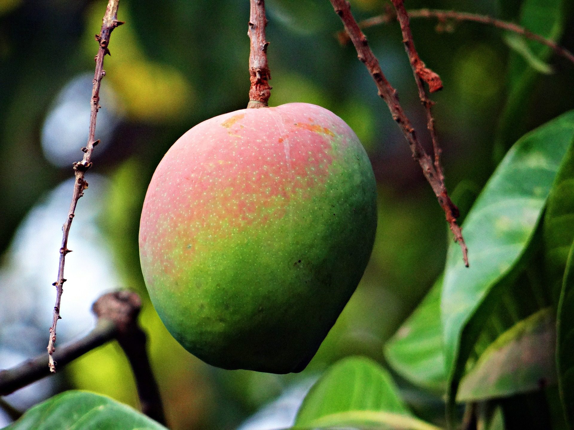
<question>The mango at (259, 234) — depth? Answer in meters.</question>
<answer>Approximately 0.337 m.</answer>
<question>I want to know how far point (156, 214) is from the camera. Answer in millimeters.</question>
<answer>Somewhere near 360 mm.</answer>
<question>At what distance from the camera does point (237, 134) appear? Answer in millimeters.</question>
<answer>Around 356 mm.</answer>
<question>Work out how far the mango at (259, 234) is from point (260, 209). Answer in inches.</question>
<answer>It comes to 0.4 in.</answer>
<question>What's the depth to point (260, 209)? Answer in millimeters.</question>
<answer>Its depth is about 339 mm.</answer>
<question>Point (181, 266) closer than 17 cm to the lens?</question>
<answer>No</answer>
